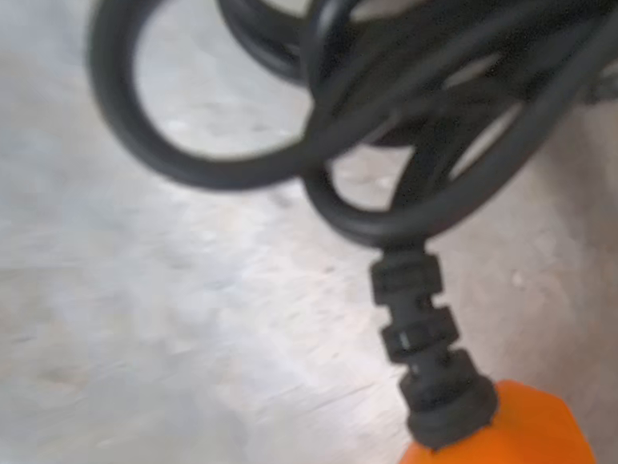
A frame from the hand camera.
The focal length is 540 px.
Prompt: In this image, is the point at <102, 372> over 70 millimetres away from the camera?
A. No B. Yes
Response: B. Yes

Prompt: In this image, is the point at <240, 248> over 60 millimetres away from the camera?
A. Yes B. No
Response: A. Yes

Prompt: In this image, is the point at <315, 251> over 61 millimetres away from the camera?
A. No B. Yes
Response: B. Yes

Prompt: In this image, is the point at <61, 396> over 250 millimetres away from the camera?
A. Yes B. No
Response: B. No

